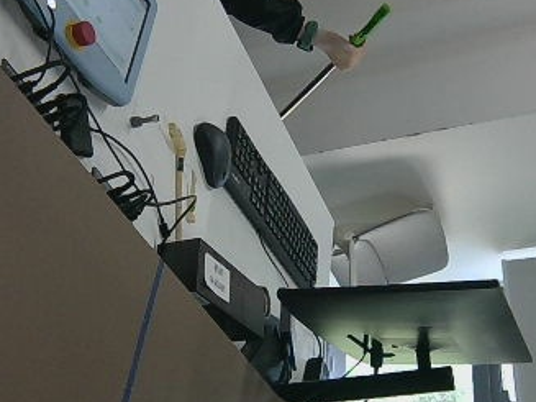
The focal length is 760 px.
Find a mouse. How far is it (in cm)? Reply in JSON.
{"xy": [210, 138], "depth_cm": 123.4}
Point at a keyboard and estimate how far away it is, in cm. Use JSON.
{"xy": [253, 187], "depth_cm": 138.9}
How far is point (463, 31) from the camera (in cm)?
251.5
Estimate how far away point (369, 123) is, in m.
2.500
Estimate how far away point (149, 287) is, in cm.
84.5
